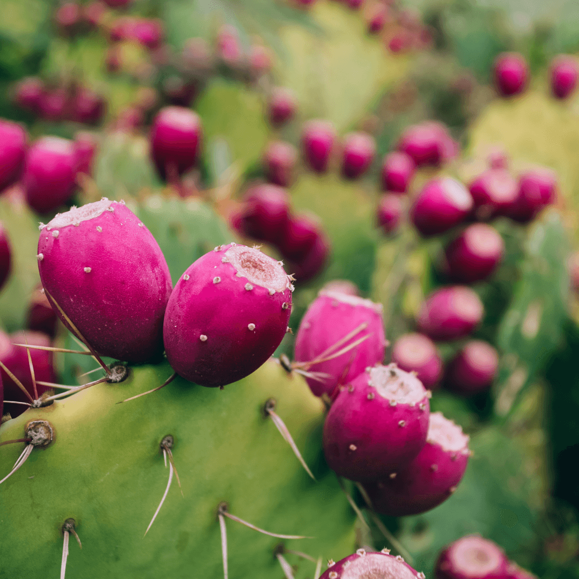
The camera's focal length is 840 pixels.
Question: Does the spot at pixel (277, 326) lie beyond 50cm of the camera? Answer yes or no.
Answer: No.

Question: Say the depth of the ripe cactus fruit seen at (104, 273). (Unit: cm) Round it. Just the number.
Answer: 30

Question: distance camera the spot at pixel (348, 421)
(Unit: cm) Round it. Just the number.
Answer: 34

Question: If you stretched a string from the ripe cactus fruit seen at (104, 273) straight to the spot at pixel (270, 312), how long would it be in cm? Round it. Just the number.
Answer: 6

Question: Looking at this photo, what's the depth of the spot at pixel (89, 277) in cm? Round it. Just the number.
Answer: 30

Question: Straight-line distance, the spot at pixel (348, 421) to the spot at pixel (277, 326) in cm? Round it. Just the number.
Answer: 6

Question: What distance separates the spot at pixel (270, 312) from the camera in cm? Round it. Just the number.
Answer: 29

